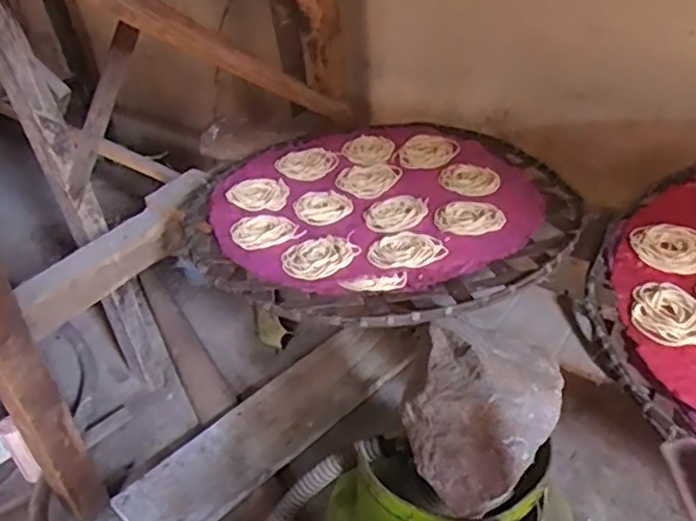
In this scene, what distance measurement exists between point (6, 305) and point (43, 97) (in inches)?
10.05

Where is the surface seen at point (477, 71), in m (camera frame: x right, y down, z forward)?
(0.207, -0.302, 1.043)

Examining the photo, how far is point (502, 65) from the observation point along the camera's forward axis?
3.335ft

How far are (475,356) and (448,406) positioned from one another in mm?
46

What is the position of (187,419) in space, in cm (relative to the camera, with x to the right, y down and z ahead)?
(-26.0, 25.9, 105.9)

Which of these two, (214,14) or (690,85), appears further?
(214,14)

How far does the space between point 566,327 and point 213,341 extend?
742 mm

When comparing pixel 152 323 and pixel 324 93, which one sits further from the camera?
pixel 152 323

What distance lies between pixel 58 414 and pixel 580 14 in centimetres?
85.8

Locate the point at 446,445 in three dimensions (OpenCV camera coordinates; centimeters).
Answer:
(7.8, 14.8, 52.0)

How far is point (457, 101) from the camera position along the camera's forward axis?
3.552 ft

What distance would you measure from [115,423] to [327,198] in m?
0.546

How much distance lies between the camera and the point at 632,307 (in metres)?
0.601

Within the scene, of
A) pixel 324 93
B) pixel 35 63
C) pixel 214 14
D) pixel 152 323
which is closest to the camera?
pixel 35 63

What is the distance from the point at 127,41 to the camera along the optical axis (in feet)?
2.719

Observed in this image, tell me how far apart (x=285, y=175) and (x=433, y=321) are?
0.318m

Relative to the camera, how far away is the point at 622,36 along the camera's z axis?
89.2cm

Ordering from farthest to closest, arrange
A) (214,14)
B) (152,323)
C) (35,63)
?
(214,14)
(152,323)
(35,63)

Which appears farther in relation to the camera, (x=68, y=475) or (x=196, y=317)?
(x=196, y=317)

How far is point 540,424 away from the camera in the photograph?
49.2 centimetres

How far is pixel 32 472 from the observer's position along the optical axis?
0.926 metres

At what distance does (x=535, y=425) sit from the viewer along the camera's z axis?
49.1 centimetres

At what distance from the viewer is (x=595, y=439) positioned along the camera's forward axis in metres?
0.947
